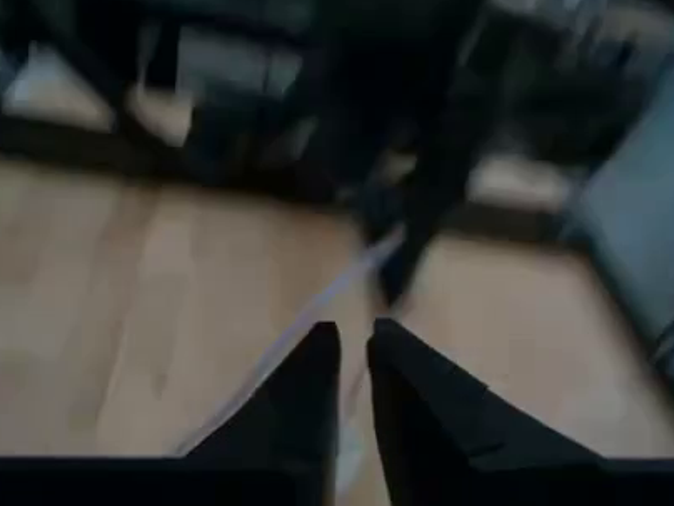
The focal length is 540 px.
What's the distance from my viewpoint to the spot at pixel (579,388) in inches?
About 20.6 inches from the camera.
For the spot at pixel (122,266) and the spot at pixel (449,384), which is farther from the camera?
That's the spot at pixel (122,266).
Kindly provide the distance between the spot at pixel (449,384) and the spot at pixel (579,388). Report lengths in inches.
About 20.0 inches, straight-line.
Tell me the distance between the camera and the spot at pixel (352,470). Report lengths in inches.
Maybe 15.7 inches.
Please tell me the depth of the spot at pixel (586,251) as seen from the camera. Report lengths in inches.
Maybe 26.7 inches.
The spot at pixel (356,411) closer than 7 inches to the lens? Return a boolean.
false
How far does the camera sit from the spot at pixel (381,344) in inches?
3.6 inches.
